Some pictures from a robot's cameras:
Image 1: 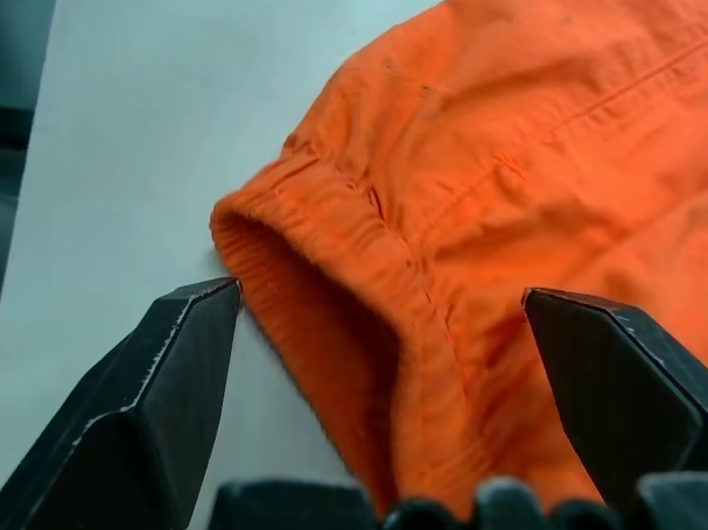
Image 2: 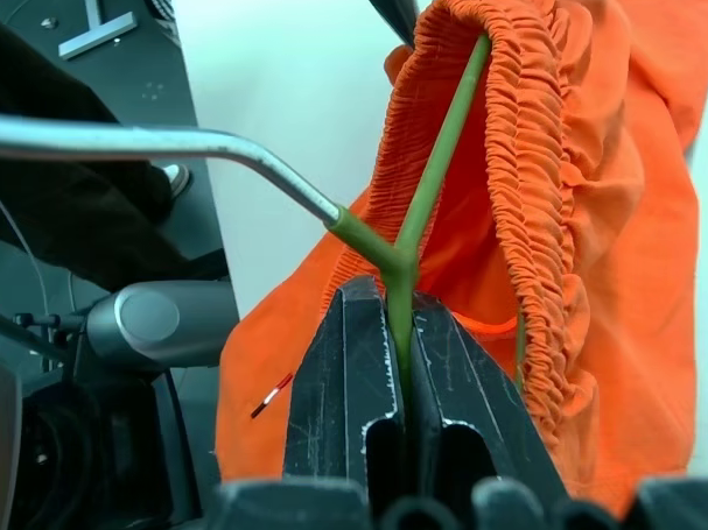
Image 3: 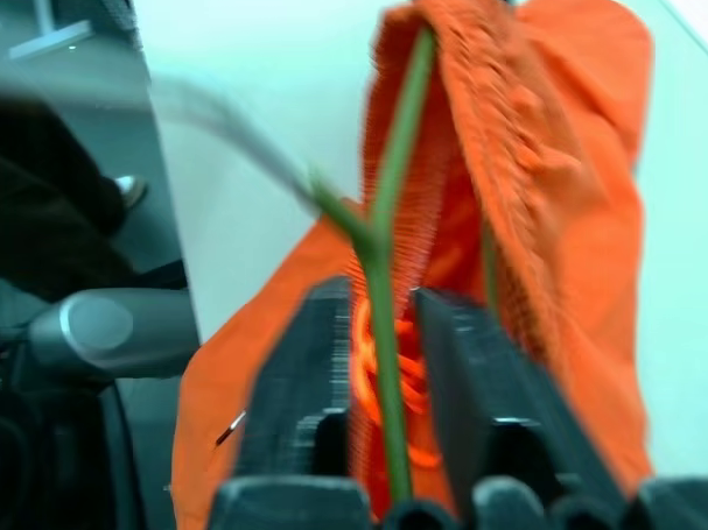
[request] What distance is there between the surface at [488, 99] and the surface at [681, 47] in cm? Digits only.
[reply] 26.5
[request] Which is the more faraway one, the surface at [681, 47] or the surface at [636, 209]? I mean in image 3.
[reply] surface at [681, 47]
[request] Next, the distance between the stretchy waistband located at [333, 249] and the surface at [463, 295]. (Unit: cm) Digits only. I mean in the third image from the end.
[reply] 3.6
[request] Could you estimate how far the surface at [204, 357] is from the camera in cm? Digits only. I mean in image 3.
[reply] 26.1
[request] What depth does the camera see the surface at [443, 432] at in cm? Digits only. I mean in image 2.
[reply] 5.9
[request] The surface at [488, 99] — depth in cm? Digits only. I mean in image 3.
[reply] 12.6
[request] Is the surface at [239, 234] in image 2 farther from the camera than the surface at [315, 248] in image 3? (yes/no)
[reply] yes
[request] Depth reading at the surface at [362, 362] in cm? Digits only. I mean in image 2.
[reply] 6.6
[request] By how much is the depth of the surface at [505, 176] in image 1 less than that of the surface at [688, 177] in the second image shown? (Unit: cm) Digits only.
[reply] 10.8
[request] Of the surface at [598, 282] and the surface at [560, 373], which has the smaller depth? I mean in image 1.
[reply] surface at [560, 373]
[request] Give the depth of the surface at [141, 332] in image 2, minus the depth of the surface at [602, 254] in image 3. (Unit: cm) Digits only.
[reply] 22.6
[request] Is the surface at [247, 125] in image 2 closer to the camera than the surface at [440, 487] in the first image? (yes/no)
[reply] no
